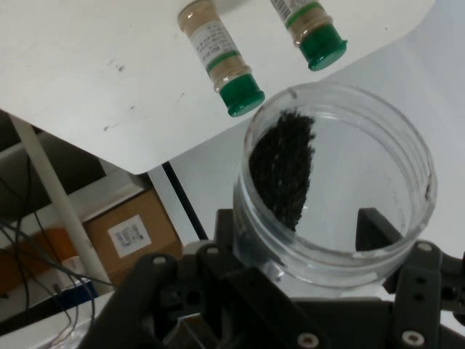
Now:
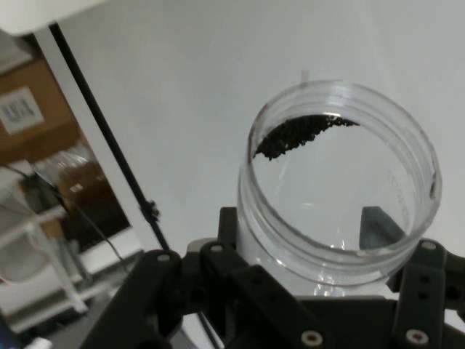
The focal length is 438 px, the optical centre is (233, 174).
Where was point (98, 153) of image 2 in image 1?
hidden
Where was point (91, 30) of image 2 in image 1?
[193, 161]
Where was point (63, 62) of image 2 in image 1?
[169, 190]
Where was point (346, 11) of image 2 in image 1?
[430, 123]
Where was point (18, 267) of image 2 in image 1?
out of view
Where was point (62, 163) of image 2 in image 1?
hidden
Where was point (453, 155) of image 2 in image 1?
out of view
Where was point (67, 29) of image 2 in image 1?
[173, 162]
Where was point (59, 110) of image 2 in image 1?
[165, 233]
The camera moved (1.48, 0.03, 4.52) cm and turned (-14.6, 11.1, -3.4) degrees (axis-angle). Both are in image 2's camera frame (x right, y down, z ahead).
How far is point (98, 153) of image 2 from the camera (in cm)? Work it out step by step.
Same point in image 1: hidden, so can't triangulate
Estimated depth ≈ 105.4 cm
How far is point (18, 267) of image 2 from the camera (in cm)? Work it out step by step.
Same point in image 1: out of view, so can't triangulate
Estimated depth ≈ 236.9 cm
